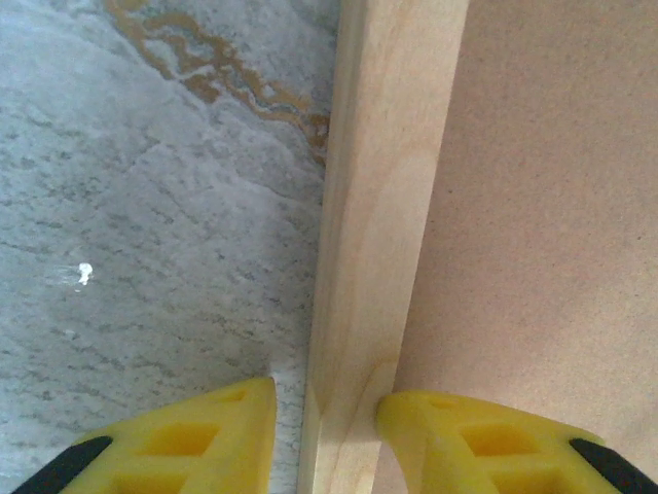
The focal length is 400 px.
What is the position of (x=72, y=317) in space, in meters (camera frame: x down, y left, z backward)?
(0.013, 0.049, -0.076)

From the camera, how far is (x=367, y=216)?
0.066 meters

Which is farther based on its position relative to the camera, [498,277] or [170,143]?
[498,277]

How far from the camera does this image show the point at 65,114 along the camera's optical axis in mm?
61

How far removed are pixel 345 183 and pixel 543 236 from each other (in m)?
0.053

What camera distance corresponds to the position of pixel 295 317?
0.291ft

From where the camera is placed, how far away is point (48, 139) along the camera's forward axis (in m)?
0.062

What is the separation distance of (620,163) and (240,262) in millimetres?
84

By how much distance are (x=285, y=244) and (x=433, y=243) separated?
0.103ft

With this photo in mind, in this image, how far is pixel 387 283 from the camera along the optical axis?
72 millimetres

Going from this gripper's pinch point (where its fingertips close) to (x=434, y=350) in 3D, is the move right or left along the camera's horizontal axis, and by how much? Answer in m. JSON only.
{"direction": "right", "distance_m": 0.023}

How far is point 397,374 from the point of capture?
0.326 feet

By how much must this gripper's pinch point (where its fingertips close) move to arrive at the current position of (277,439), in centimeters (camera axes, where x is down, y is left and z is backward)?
(1.4, 1.6, -1.0)

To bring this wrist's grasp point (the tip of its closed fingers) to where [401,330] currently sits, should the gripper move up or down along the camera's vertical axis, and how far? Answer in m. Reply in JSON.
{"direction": "up", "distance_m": 0.019}

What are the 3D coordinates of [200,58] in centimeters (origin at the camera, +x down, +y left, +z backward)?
(-3.0, 2.1, -6.3)

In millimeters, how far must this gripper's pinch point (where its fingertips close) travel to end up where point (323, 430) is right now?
10

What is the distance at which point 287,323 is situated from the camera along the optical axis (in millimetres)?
89

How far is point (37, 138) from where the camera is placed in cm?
6.2

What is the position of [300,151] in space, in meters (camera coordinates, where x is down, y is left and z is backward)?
(-0.017, 0.006, -0.073)

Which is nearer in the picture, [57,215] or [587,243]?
[57,215]

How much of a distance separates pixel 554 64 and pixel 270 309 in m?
0.073

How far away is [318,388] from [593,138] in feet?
0.253

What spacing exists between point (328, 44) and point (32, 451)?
0.335ft

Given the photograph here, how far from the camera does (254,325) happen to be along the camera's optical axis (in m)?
0.087
